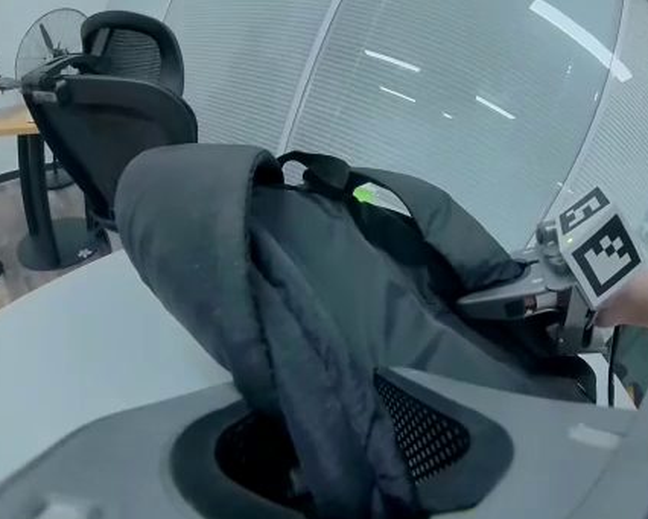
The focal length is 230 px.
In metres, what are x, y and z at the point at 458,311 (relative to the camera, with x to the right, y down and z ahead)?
(0.139, 0.054, 0.212)

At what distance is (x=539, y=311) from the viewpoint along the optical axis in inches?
6.27

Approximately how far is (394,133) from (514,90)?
0.487 metres

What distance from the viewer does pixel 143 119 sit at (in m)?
0.252

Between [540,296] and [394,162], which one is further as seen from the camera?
[394,162]

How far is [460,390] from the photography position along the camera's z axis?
2.94 inches

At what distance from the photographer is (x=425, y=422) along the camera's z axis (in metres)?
0.076

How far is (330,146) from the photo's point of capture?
871mm

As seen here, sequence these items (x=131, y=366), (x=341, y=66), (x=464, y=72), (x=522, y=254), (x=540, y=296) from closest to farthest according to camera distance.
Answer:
(x=131, y=366)
(x=540, y=296)
(x=522, y=254)
(x=464, y=72)
(x=341, y=66)

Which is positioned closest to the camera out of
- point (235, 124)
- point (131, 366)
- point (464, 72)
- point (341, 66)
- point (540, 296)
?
point (131, 366)

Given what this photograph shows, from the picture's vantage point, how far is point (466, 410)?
62 mm

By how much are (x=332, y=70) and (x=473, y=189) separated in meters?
0.713

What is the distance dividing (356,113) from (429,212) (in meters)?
0.794

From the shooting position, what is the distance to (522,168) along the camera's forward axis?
65.1cm

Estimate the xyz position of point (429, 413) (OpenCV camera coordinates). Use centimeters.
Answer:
(4.0, 5.8, 7.2)

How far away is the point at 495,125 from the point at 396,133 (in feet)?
1.216

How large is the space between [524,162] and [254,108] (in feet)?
3.663

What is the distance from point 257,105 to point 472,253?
1056 millimetres

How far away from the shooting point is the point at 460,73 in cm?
60.7

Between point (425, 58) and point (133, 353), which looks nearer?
point (133, 353)

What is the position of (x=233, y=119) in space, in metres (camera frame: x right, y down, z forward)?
(-0.427, -0.655, 0.944)

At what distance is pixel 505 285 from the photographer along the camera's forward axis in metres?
0.185

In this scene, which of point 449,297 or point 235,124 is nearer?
point 449,297
